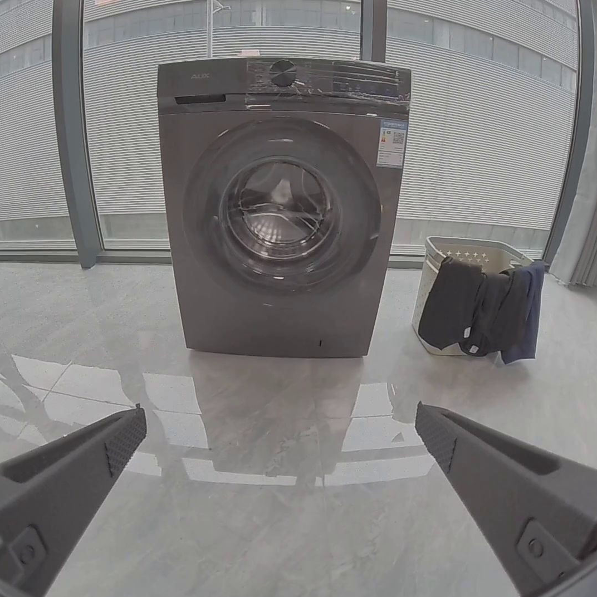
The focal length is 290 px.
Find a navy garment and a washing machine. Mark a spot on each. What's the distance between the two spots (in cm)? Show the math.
Navy garment: at (537, 271), depth ≈ 71.9 cm
Washing machine: at (280, 155), depth ≈ 64.1 cm
Difference in the image plane ≈ 85.7 cm
Depth difference = 71.9 − 64.1 = 7.8 cm
Straight-line distance = √(difference in the image plane² + depth difference²) = √(85.7² + 7.8²) = 86.1 cm
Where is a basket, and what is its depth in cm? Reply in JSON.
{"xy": [495, 256], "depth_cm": 95.7}
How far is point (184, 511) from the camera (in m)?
0.469
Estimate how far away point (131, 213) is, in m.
1.495
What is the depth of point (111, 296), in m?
1.217
